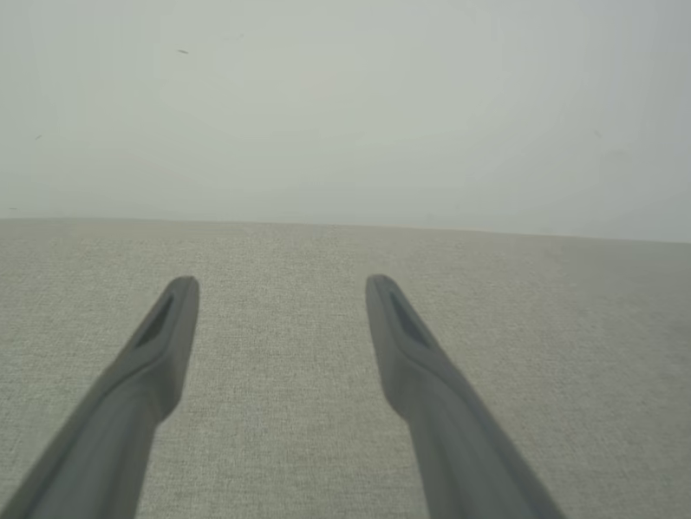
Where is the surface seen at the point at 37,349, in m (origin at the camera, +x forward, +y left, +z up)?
(0.258, 0.204, -0.060)

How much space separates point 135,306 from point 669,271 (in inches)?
20.54

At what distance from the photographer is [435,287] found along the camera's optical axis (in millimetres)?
382

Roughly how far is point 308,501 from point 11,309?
259 mm

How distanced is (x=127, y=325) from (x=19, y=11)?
0.466m

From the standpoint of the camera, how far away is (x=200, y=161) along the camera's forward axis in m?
0.593

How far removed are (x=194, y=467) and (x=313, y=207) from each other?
1.580ft

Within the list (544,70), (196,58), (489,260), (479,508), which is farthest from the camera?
(544,70)

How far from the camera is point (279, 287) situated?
35.3 cm

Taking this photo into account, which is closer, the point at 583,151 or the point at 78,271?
the point at 78,271

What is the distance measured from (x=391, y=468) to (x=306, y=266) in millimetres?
204

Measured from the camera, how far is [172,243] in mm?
408

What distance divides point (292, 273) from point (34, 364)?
0.204 metres

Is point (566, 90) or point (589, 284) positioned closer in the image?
point (589, 284)

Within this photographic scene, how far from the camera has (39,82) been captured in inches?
20.09

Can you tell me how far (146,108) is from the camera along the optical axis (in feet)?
1.793

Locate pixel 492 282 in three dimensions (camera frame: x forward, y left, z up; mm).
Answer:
(400, -131, -20)

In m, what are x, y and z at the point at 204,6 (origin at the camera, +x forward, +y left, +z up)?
(0.499, 0.173, 0.312)

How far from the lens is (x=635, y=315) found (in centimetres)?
38.1

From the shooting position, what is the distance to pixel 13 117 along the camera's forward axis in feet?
1.723

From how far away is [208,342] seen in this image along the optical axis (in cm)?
28.4

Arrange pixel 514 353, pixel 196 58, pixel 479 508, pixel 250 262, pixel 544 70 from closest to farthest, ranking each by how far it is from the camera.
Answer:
pixel 479 508, pixel 514 353, pixel 250 262, pixel 196 58, pixel 544 70

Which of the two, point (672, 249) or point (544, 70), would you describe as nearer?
point (672, 249)
